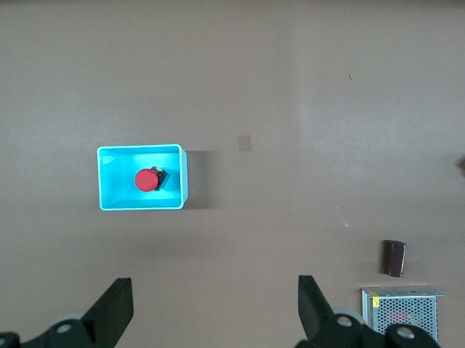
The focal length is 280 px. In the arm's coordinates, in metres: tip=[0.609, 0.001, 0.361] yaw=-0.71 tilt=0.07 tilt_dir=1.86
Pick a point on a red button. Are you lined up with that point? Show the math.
Red button: at (146, 177)
Spot straight below the gripper: (241, 200)
Error right in the picture ≈ -0.149 m
Error up in the picture ≈ 0.050 m
Picture right, in the arm's axes = (cos(yaw), sin(yaw)) = (cos(-0.71), sin(-0.71)) = (0.758, -0.652)
Picture up, in the arm's axes = (-sin(yaw), cos(yaw)) = (0.652, 0.758)
Move = error right × picture right + error up × picture up = -0.149 × (0.758, -0.652) + 0.050 × (0.652, 0.758) = (-0.080, 0.135) m
Goal = tip + move = (0.609, 0.001) + (-0.080, 0.135) = (0.529, 0.136) m
Length of the move = √((-0.080)² + 0.135²) = 0.157 m
Lined up (within 0.02 m)? 0.157 ≥ 0.02, so no
